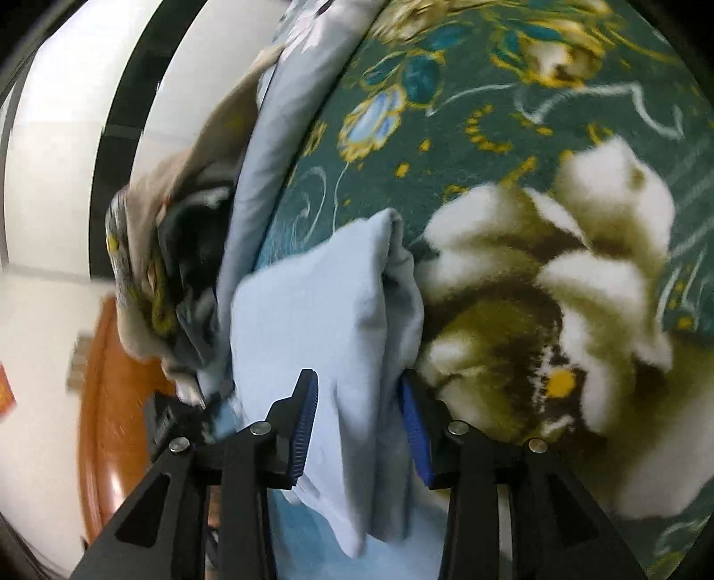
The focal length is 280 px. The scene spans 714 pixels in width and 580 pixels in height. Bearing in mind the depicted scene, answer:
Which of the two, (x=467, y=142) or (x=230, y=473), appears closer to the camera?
(x=230, y=473)

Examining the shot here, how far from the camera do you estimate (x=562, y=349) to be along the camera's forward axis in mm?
70

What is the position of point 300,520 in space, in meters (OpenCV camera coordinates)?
(-0.054, 0.213, 0.204)

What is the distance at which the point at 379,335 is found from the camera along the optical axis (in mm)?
114

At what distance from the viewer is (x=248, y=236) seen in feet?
1.060

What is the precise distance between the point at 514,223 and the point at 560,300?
1.34 inches

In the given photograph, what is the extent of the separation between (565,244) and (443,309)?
0.191 ft

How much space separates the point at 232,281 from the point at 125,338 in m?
0.212

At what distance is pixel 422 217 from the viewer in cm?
12.8

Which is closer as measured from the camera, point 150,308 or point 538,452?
point 538,452

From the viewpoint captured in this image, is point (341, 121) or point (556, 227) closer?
point (556, 227)

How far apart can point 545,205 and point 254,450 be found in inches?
4.98

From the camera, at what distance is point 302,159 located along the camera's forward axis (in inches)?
10.67

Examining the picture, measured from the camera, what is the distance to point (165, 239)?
0.316 m

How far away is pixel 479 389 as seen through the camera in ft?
0.307

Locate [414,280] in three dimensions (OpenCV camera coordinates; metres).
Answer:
(0.027, -0.011, 0.121)

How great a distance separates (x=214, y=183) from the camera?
0.316 metres

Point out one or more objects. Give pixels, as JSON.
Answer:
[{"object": "wooden headboard", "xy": [112, 379]}]
